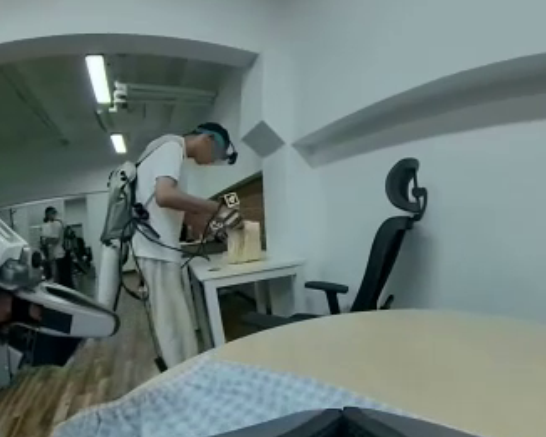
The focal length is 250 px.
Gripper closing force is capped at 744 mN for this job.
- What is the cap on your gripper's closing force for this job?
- 744 mN
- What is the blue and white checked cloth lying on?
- The checked cloth is lying on the rounded, light-coloured table.
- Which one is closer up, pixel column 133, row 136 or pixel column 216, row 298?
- Pixel column 216, row 298.
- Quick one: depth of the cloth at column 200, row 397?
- 0.32 m.
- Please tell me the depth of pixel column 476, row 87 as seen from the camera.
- 0.72 m.
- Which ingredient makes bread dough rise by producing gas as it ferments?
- Yeast
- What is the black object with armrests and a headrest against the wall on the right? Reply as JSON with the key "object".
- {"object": "office chair"}
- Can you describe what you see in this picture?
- A person in a white T-shirt wearing a backpack and headgear works at a small white table in a white-walled room, with a checked cloth on a rounded table in the foreground and another person in the background.
